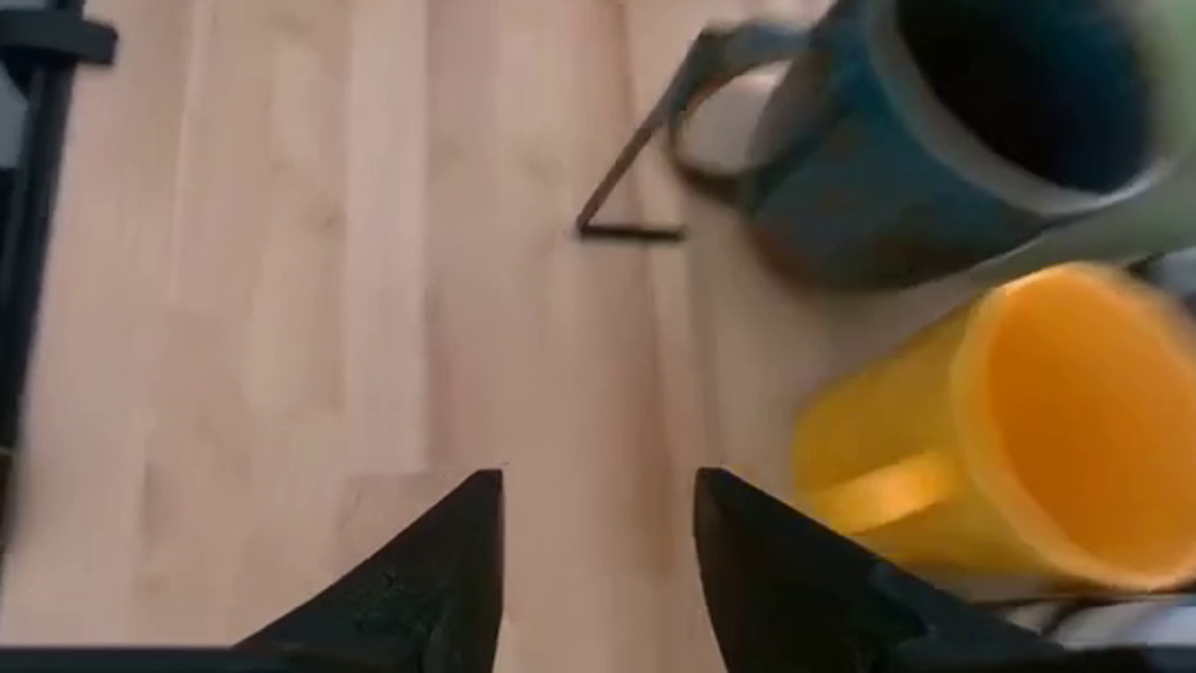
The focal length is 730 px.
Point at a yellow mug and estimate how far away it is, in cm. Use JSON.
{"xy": [1024, 452], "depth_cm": 24.8}
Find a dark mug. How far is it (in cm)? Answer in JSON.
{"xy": [984, 111], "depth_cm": 25.7}
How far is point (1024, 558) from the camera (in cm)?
18.6
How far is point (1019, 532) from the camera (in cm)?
18.0
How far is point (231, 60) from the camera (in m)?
0.427
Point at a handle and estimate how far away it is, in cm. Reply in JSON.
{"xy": [906, 488], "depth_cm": 19.0}
